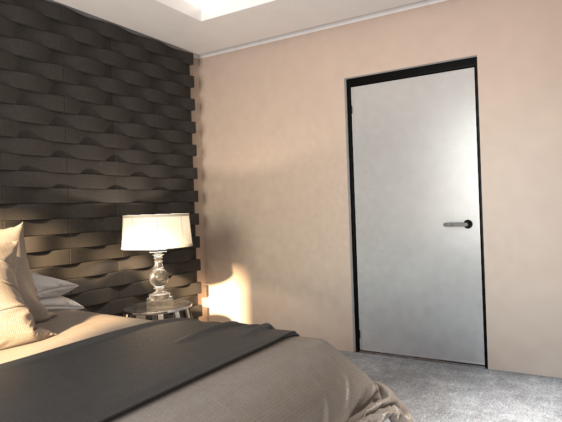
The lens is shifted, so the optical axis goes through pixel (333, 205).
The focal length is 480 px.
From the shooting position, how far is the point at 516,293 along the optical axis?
3.13 meters

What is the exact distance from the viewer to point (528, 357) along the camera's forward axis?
10.2 ft

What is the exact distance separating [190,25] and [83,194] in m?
1.45

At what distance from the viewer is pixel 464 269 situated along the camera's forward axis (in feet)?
10.9

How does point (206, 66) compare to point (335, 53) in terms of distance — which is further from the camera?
point (206, 66)

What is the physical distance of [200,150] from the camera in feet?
14.4

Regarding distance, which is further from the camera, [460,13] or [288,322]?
[288,322]

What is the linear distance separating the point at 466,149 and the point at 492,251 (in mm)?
710

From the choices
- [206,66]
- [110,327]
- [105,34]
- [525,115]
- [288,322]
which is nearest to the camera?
[110,327]

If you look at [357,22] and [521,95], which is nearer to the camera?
[521,95]

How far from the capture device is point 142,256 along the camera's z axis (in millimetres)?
3664

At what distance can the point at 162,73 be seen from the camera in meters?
3.91

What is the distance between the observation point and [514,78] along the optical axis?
3.11m

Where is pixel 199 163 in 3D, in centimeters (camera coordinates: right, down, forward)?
(-122, -39, 437)

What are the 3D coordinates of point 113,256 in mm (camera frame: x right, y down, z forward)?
(-1579, 362, 3453)

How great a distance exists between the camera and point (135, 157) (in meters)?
3.64

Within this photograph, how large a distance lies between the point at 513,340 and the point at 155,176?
9.47ft

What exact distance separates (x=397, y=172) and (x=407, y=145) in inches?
8.3

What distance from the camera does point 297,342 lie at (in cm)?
196

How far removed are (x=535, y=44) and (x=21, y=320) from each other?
311 cm

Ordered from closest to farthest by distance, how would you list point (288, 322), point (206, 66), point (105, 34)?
point (105, 34) → point (288, 322) → point (206, 66)

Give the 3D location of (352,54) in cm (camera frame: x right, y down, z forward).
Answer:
(14, -115, 366)

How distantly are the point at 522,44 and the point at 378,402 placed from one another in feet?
7.80
